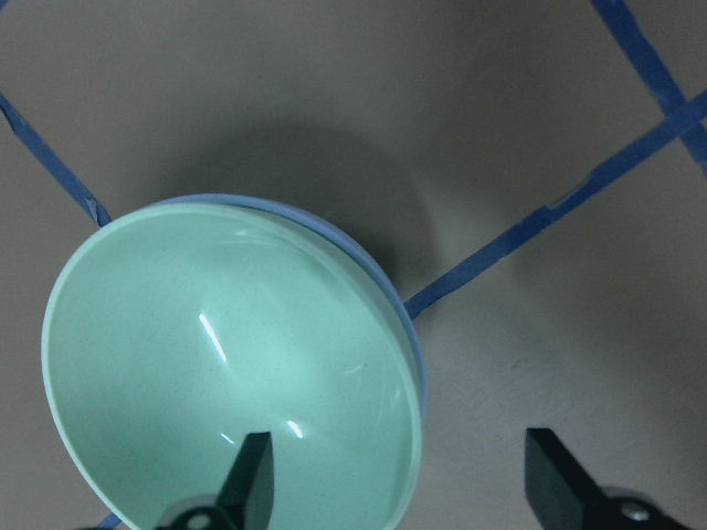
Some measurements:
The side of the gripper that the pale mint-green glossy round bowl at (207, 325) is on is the left.
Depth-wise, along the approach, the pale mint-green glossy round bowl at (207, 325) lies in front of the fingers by 10 cm.
